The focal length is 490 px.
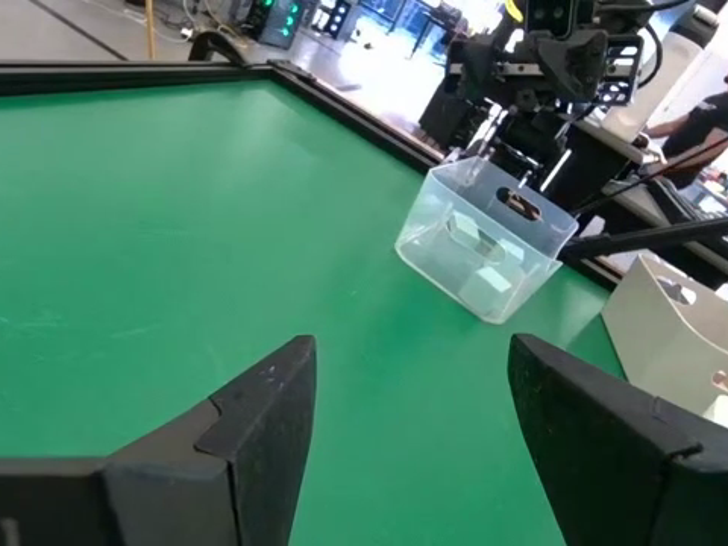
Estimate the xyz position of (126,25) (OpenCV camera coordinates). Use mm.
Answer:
(-1432, -1495, 2945)

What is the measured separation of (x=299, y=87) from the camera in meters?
0.694

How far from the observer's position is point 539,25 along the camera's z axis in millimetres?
457

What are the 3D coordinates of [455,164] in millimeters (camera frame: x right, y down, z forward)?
(94, -111, 506)

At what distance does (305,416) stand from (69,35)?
9.982ft

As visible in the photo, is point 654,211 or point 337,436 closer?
point 337,436

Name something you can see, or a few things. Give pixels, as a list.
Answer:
- clear tub [484,240]

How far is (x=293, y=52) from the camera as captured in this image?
11.210 ft

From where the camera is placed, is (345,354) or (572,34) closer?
(345,354)

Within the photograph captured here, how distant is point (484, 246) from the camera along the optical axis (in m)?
0.408

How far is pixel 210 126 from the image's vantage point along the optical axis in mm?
482

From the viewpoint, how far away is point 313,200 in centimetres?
46.0

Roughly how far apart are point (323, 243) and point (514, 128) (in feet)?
1.161

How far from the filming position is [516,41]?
18.16 inches

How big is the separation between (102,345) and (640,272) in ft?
1.732

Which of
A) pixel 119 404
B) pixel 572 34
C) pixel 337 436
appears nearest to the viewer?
pixel 119 404

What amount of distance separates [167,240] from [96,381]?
12.2 cm

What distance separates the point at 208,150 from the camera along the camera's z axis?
0.440 meters
